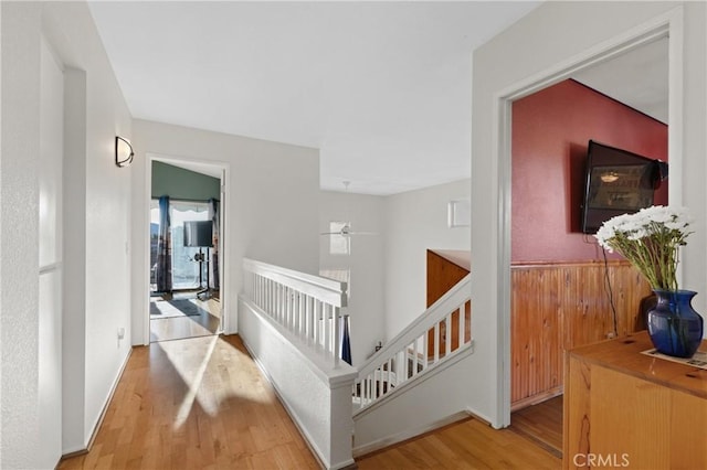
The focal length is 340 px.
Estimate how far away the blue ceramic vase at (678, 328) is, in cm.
91.0
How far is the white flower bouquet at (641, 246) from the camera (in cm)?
95.5
